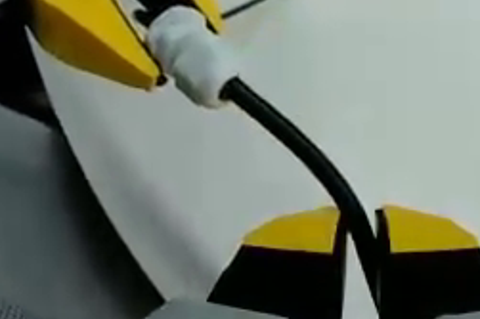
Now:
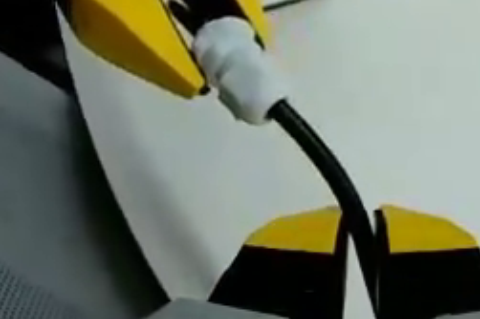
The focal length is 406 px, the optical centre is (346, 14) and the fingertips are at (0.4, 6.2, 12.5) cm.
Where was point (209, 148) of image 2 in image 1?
[195, 153]
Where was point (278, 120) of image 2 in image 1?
[238, 102]
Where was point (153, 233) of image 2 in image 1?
[146, 241]
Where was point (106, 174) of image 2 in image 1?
[93, 190]
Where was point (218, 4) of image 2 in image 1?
out of view
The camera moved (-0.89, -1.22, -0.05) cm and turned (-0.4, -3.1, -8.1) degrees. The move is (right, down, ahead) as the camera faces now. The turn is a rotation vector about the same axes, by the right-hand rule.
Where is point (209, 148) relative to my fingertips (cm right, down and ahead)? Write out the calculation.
Same point in image 1: (195, 153)
Lens distortion: too large to triangulate
Depth: about 28.0 cm
Right of the camera: about -10.3 cm
Down from the camera: about 10.0 cm
Offset = (right, down, depth) - fingertips = (-10.3, 10.0, 28.0) - (0.4, 6.2, 12.5) = (-10.7, 3.8, 15.5) cm
If I closed now, would that point be between the fingertips? no
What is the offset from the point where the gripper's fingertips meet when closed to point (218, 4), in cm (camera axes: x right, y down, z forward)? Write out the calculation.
Same point in image 1: out of view, so can't triangulate
Depth: about 13.1 cm
Right of the camera: about -4.3 cm
Down from the camera: about -0.3 cm
Offset = (right, down, depth) - fingertips = (-4.3, -0.3, 13.1) - (0.4, 6.2, 12.5) = (-4.7, -6.5, 0.6) cm
If I closed now, would that point be between the fingertips? no
